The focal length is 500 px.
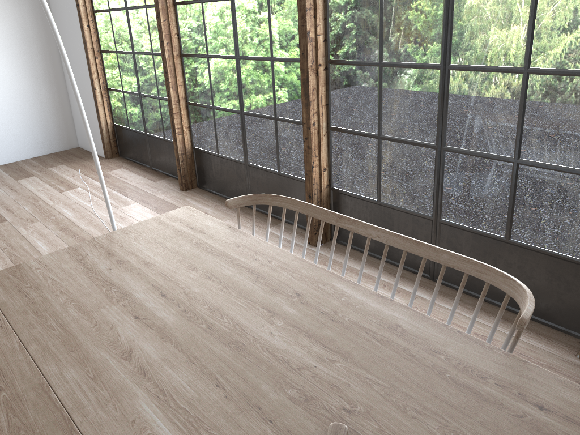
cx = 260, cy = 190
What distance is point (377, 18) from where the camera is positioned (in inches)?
111

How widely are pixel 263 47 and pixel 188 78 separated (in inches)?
43.5

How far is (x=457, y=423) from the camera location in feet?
3.62

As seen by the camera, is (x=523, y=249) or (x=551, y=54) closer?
(x=551, y=54)

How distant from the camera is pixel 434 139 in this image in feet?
9.04

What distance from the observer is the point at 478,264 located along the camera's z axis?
1624 mm

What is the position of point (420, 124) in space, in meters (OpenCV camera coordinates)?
(0.89, -0.37, 2.80)

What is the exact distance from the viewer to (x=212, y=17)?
13.1ft

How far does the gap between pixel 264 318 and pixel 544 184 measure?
5.35ft

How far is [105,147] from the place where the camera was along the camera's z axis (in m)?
6.11

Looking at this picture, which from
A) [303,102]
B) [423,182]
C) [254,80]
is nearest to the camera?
[423,182]

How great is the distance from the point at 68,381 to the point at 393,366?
85 cm

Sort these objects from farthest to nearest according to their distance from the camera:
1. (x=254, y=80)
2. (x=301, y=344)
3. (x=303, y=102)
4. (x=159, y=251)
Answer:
1. (x=254, y=80)
2. (x=303, y=102)
3. (x=159, y=251)
4. (x=301, y=344)

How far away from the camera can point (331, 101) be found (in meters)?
3.27

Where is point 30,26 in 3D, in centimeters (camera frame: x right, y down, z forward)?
(-283, -202, 614)

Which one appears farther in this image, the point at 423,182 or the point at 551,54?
the point at 423,182

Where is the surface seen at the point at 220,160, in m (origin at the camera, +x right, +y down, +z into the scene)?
(-0.36, -0.27, 4.48)

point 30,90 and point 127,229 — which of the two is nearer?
point 127,229

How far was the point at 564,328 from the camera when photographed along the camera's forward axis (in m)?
2.49

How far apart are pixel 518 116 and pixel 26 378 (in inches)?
89.8

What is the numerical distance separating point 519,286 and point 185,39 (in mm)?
3598

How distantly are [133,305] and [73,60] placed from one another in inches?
207

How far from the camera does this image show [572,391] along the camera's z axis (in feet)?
3.82
